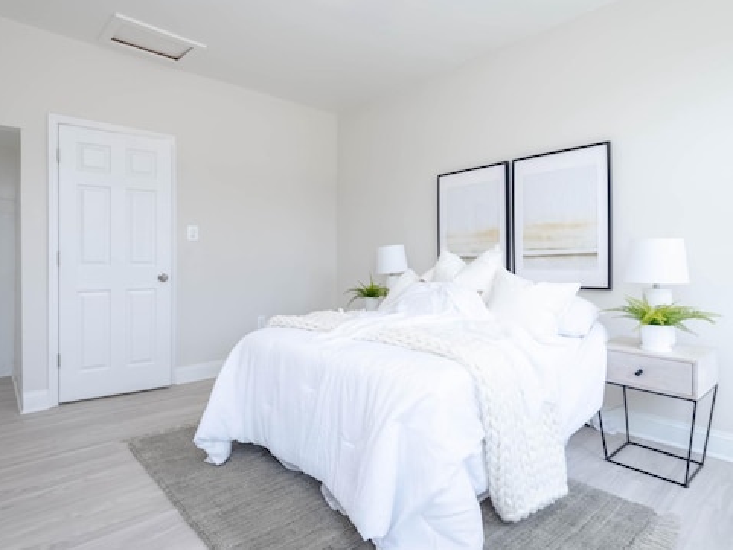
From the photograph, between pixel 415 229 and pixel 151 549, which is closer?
pixel 151 549

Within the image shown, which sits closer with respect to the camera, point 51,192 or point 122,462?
point 122,462

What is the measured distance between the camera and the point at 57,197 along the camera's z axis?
2.91 meters

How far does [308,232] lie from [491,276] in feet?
7.24

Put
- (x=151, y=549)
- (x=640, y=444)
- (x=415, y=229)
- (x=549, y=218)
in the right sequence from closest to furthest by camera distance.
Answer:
(x=151, y=549) < (x=640, y=444) < (x=549, y=218) < (x=415, y=229)

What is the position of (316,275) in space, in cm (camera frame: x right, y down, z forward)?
(-56, 0, 458)

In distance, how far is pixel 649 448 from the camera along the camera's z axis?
99.8 inches

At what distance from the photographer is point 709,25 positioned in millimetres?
2476

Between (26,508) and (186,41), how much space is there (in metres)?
3.02

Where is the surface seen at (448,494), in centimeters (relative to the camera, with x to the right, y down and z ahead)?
(25, 67, 134)

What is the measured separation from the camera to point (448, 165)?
367 centimetres

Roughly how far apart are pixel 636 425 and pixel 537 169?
1.74 m

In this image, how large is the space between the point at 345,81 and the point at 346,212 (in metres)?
1.32

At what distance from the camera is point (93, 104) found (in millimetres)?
3082

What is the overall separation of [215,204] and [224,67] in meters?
1.15

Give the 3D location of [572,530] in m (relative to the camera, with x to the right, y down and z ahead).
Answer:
(0.77, 0.97, 1.70)

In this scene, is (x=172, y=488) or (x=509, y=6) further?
(x=509, y=6)

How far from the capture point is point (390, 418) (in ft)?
4.71

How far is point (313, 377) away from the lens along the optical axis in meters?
1.82

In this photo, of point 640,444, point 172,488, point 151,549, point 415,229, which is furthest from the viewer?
point 415,229

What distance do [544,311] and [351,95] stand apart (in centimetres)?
284

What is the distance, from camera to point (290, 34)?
3.03m

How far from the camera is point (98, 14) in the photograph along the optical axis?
106 inches
